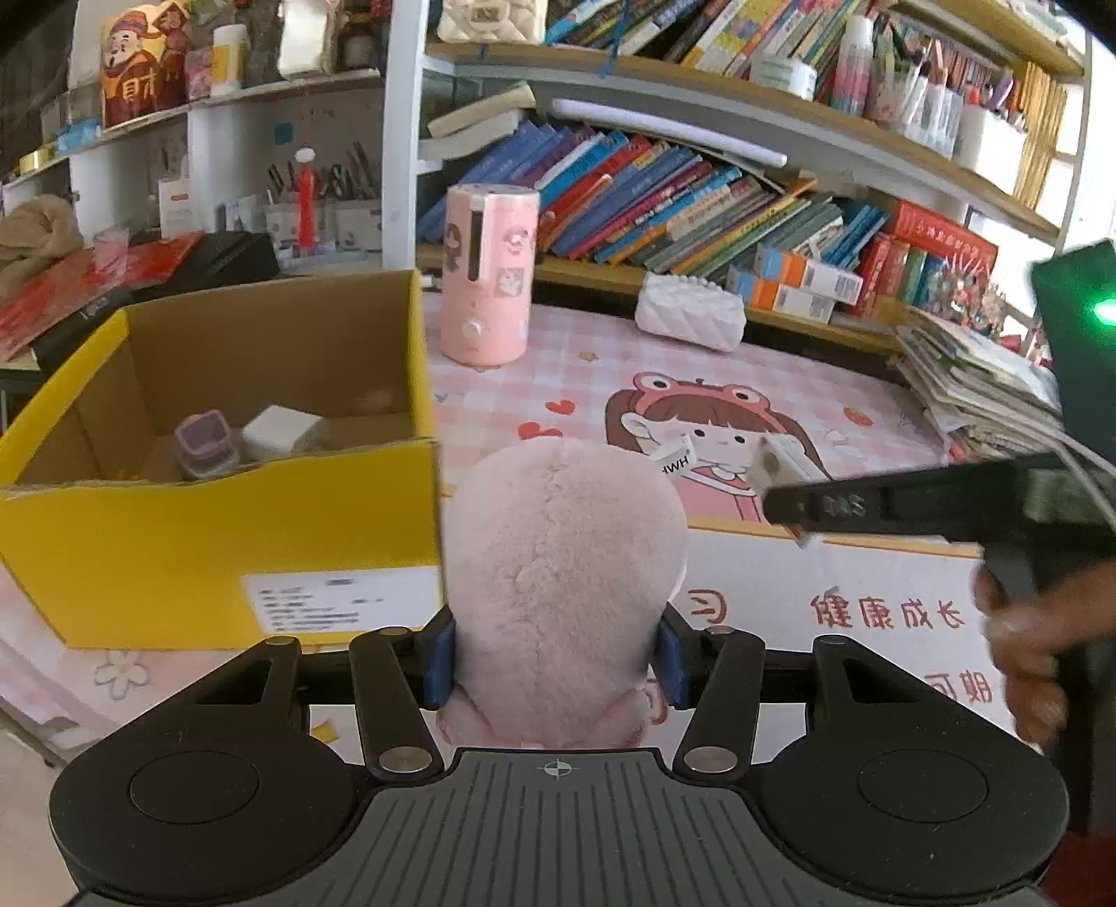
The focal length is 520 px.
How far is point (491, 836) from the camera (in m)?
0.047
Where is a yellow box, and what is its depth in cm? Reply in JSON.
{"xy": [130, 555], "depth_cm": 15.9}
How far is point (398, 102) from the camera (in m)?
0.472
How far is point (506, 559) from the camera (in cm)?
12.2
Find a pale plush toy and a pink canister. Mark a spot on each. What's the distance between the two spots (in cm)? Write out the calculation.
Pale plush toy: pixel (563, 536), depth ≈ 12.5 cm
Pink canister: pixel (489, 222), depth ≈ 38.3 cm
Gap in the image plane ≈ 23.1 cm
Depth gap = 38.3 - 12.5 = 25.8 cm
Straight-line distance = sqrt(gap in the image plane^2 + depth gap^2) = sqrt(23.1^2 + 25.8^2) = 34.6 cm
